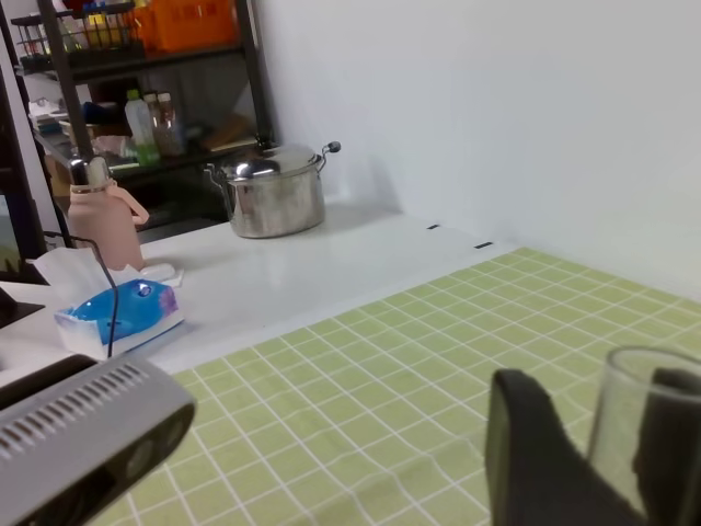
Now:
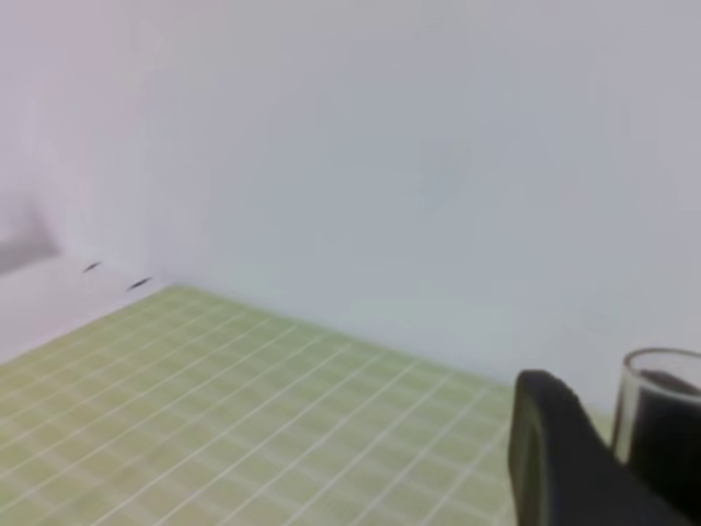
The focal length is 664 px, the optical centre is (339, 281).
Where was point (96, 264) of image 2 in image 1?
[437, 225]
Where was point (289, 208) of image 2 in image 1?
[693, 166]
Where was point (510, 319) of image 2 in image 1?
out of view
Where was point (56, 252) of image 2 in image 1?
[400, 212]
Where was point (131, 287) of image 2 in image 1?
[479, 247]
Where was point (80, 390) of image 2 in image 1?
[452, 337]
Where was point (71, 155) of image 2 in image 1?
[431, 116]
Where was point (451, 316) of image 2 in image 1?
out of view
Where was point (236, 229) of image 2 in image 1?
[614, 190]
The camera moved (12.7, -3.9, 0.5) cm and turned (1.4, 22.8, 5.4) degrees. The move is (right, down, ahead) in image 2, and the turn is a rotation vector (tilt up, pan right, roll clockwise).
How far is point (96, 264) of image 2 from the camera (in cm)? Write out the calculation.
In image 1: (437, 225)
Lens distortion: small
Without the rotation = (437, 225) rotated by (-1.4, -22.8, -5.4) degrees = (164, 244)
Disparity in x = 164 − 96 = 68 px
Pixels from centre = 164 − 339 = -175 px
Depth = (focal length × move right − pixels from centre × move ahead) / disparity = (664 × 12.7 − (-175) × 0.5) / 68 = (8432.8 − (-87.5)) / 68 = 8520.3 / 68 = 125.3 cm
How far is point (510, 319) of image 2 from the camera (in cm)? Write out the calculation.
In image 1: out of view, so can't triangulate
Depth by eye ≈ 70.4 cm
